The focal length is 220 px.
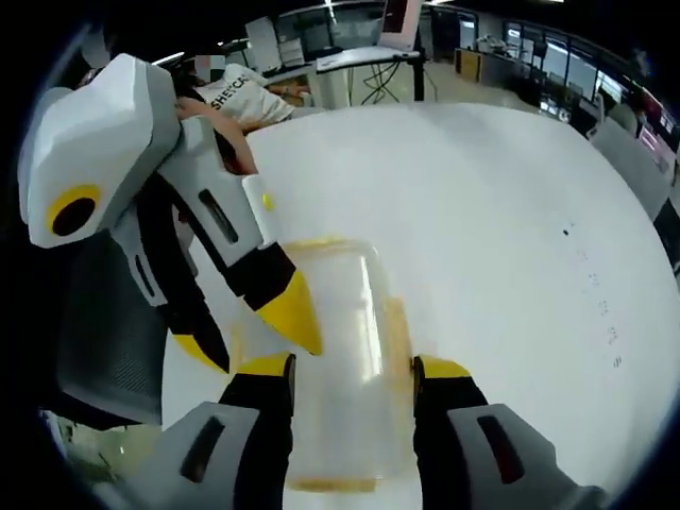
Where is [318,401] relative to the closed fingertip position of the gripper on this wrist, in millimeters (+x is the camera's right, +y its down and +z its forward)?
(-38, 72, 44)

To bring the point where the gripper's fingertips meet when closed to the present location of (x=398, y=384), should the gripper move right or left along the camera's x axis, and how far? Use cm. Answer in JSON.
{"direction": "right", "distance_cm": 3.2}

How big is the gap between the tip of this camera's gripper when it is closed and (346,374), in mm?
73

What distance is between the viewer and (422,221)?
0.852ft

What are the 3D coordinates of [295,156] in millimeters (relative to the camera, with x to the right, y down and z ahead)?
(-101, -197, 395)

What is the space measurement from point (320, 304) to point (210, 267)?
181 millimetres

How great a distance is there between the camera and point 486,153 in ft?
1.067

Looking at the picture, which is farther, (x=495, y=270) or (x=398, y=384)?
(x=495, y=270)

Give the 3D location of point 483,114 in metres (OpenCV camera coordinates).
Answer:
(0.366, -0.390, 0.433)

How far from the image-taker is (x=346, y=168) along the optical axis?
0.341 metres

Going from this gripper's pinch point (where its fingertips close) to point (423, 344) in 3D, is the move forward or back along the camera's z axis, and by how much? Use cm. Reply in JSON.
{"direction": "forward", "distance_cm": 5.7}

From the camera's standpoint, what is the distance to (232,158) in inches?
3.88

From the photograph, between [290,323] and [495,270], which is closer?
[290,323]

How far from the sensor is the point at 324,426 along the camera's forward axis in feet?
0.514

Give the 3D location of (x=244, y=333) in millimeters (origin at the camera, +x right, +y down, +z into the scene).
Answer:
(-113, 82, 218)

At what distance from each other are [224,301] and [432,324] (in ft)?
0.778

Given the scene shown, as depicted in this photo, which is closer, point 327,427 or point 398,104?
point 327,427

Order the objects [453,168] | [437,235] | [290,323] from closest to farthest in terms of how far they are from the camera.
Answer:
[290,323]
[437,235]
[453,168]

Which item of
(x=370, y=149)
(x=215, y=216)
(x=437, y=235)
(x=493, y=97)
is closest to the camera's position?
(x=215, y=216)

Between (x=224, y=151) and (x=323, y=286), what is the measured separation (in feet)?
0.552

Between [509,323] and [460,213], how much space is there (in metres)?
0.149

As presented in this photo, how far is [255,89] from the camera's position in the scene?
77.0cm

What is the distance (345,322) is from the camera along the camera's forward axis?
0.209 metres

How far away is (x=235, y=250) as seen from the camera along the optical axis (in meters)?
0.087

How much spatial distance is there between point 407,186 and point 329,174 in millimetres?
123

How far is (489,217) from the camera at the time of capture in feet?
0.811

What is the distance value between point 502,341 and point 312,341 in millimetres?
177
